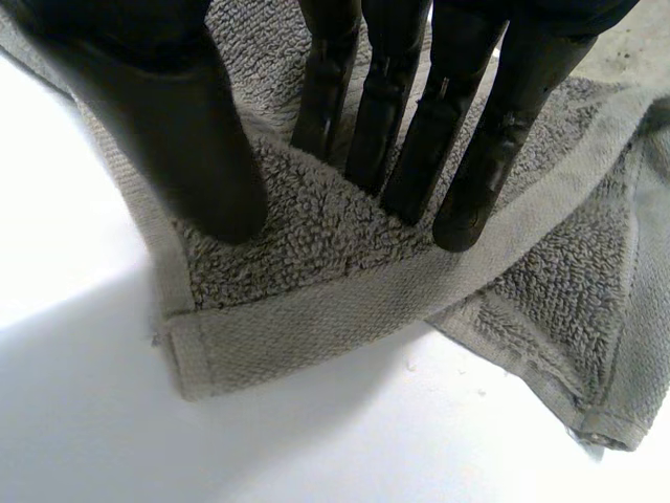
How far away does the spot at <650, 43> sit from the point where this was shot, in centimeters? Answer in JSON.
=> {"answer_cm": 52.0}
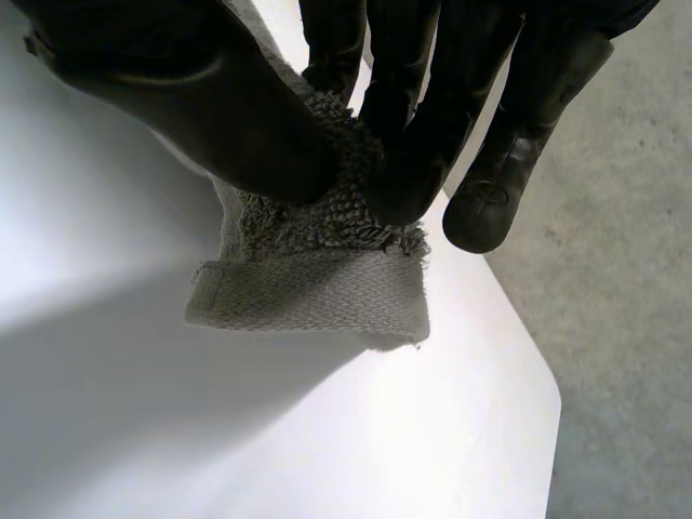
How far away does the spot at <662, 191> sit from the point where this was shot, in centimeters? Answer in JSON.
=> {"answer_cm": 56.1}
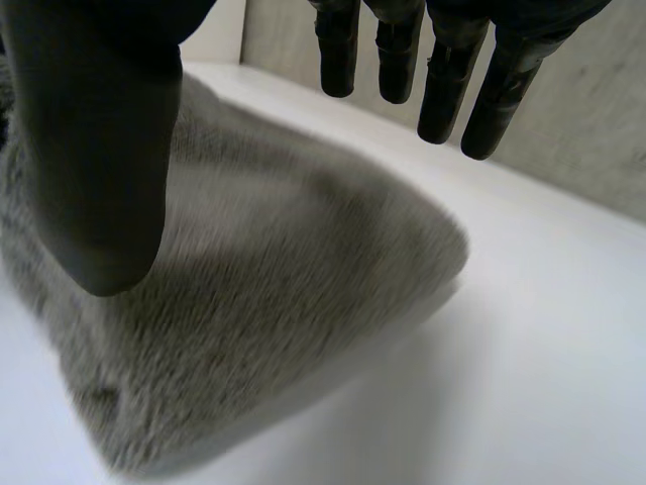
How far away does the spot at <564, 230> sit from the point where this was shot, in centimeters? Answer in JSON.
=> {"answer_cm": 44.3}
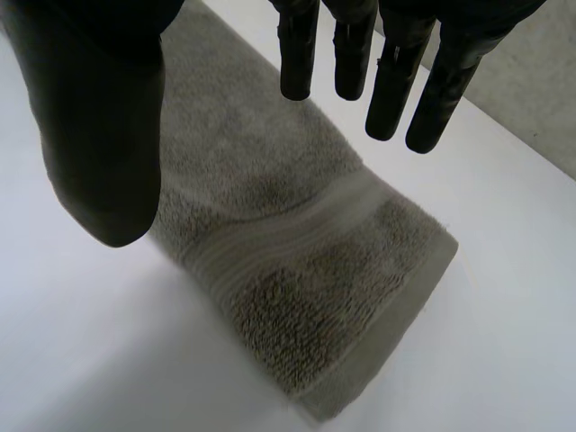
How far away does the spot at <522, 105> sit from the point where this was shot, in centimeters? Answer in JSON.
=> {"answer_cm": 56.2}
